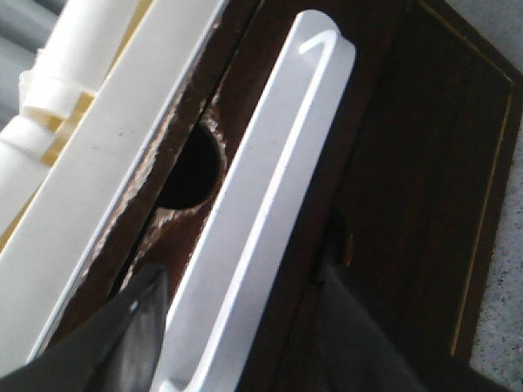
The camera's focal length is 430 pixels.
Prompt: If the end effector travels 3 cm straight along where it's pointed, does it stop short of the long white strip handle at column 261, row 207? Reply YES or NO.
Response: YES

